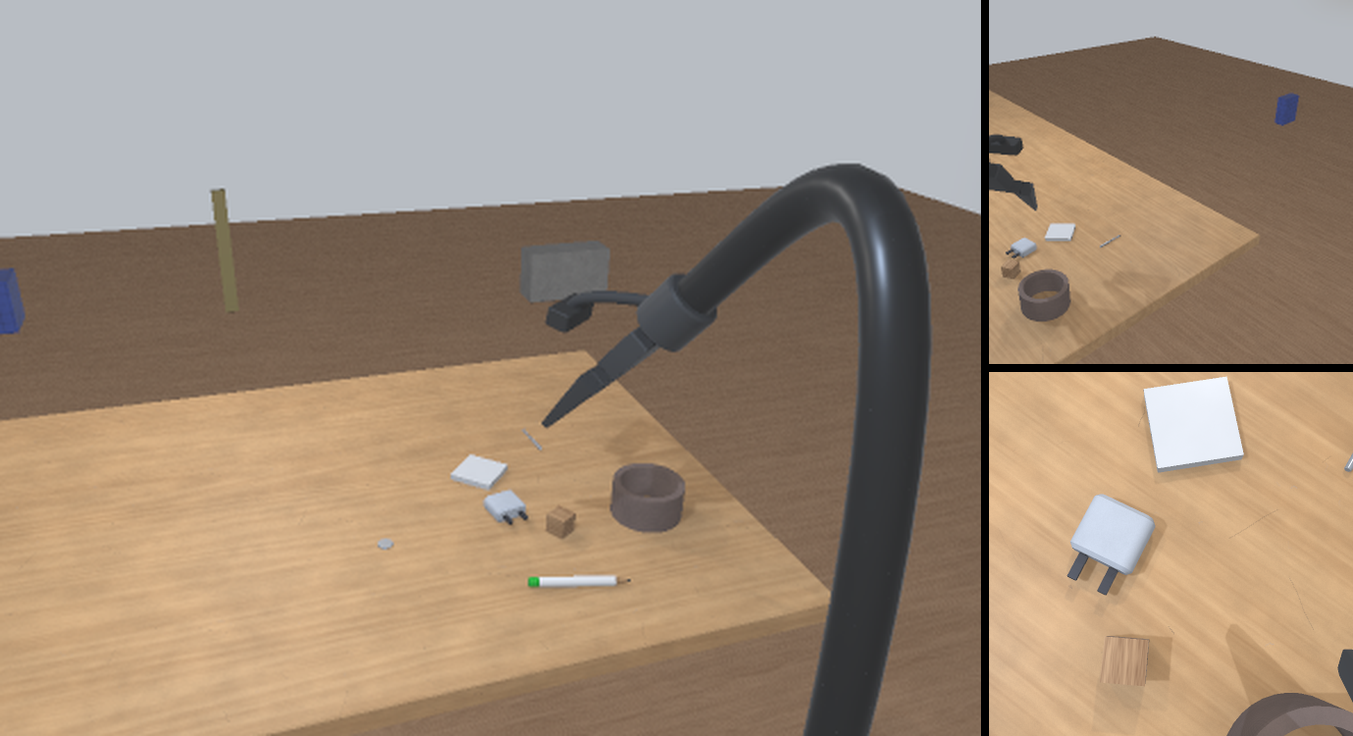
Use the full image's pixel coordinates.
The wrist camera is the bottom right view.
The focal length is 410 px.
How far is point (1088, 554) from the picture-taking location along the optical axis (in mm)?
266

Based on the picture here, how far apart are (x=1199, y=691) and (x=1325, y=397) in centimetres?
23.1

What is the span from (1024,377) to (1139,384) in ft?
0.281

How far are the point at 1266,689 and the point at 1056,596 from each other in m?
0.152

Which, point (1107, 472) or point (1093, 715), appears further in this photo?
point (1107, 472)

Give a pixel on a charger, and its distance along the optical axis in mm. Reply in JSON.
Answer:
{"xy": [1111, 539], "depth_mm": 265}

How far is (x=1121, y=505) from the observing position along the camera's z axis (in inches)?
10.63

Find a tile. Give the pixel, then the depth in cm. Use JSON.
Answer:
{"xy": [1192, 424], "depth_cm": 29.5}

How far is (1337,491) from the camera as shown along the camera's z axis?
298 millimetres

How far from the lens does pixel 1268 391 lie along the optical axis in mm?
311

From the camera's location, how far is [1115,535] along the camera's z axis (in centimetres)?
26.6

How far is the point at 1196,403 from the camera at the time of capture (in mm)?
298

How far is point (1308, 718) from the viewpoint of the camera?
22.4 centimetres

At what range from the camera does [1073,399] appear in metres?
0.304

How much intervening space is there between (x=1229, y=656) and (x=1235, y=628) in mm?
18

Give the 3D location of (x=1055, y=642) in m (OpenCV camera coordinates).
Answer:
(-0.077, 0.059, 0.273)

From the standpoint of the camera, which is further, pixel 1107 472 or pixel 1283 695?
pixel 1107 472

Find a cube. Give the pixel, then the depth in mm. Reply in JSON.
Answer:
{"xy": [1124, 660], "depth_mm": 246}

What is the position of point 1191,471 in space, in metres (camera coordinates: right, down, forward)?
(0.015, -0.059, 0.297)
